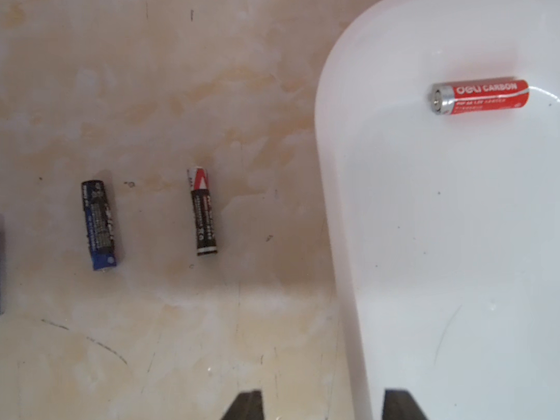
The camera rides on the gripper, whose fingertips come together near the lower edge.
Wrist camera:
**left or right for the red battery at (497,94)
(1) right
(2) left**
1

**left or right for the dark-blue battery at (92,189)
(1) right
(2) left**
2

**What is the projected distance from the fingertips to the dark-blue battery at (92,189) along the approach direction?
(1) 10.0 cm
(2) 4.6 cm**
1

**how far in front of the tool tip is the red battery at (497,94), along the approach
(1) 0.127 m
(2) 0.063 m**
1

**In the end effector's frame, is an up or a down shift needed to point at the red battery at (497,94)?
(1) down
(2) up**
2

